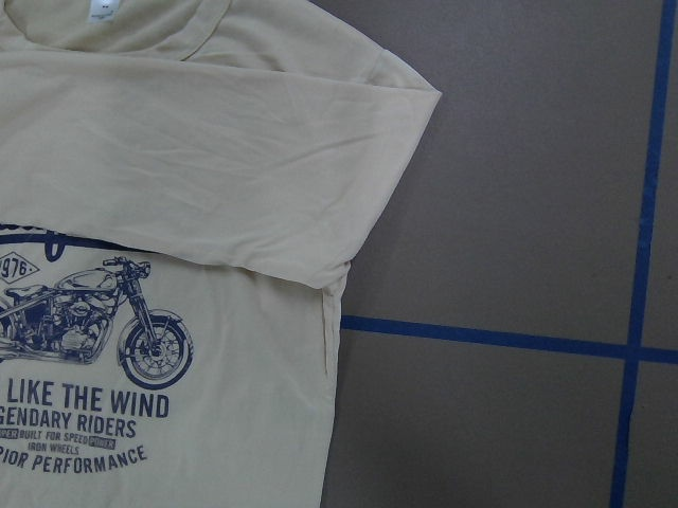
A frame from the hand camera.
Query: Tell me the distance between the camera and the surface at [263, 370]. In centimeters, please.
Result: It's about 35 cm away.
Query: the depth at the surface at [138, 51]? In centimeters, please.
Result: Roughly 35 cm.
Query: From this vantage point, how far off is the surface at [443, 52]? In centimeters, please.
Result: I'd estimate 35 cm.
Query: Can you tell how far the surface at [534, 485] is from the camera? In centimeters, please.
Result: About 35 cm.
